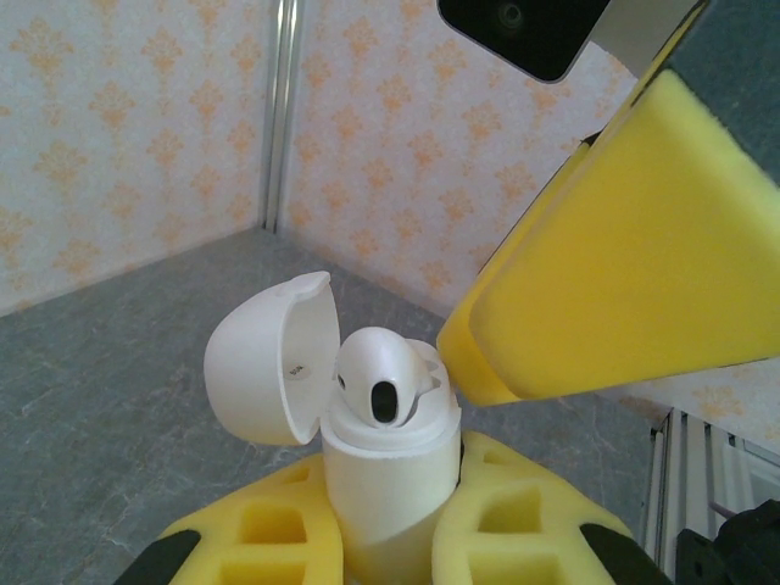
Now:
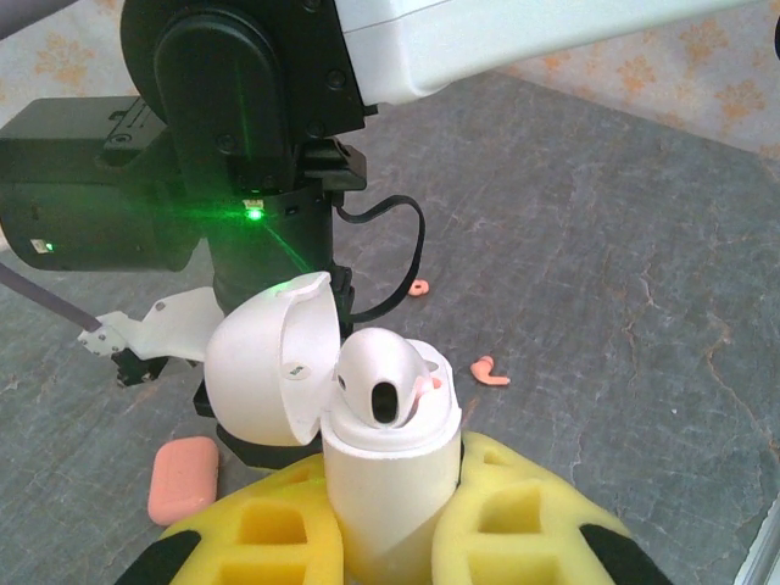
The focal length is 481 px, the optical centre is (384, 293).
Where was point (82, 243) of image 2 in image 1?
moved
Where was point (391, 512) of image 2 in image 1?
moved
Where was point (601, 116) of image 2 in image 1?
[407, 313]
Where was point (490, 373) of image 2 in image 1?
out of view
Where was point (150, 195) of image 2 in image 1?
moved
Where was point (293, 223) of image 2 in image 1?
moved
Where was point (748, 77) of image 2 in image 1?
hidden
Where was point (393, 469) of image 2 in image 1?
moved
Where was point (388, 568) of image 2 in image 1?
moved
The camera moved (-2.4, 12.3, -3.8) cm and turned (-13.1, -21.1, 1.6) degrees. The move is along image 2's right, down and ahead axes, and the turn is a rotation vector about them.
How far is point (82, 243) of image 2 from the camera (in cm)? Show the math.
In image 1: it moved, so can't triangulate
Estimated depth ≈ 18.6 cm
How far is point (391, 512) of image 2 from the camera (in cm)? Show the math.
In image 1: it moved, so can't triangulate
Estimated depth ≈ 6.6 cm
